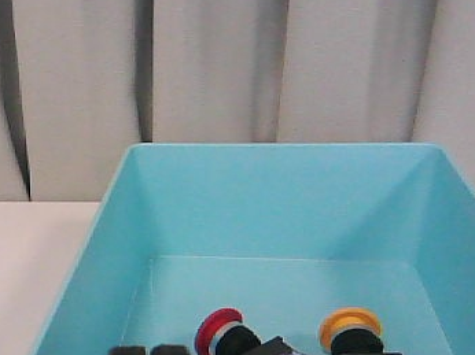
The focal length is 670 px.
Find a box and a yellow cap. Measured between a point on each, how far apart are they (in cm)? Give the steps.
Box: at (279, 233), depth: about 55.5 cm
Yellow cap: at (346, 317), depth: about 43.0 cm
Offset in the image plane: about 5.6 cm
Depth offset = 55.5 - 43.0 = 12.5 cm
Total distance = sqrt(offset in the image plane^2 + depth offset^2) = sqrt(5.6^2 + 12.5^2) = 13.7 cm
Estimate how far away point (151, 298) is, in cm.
52.3
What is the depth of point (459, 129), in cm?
60.7
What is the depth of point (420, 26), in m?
0.589
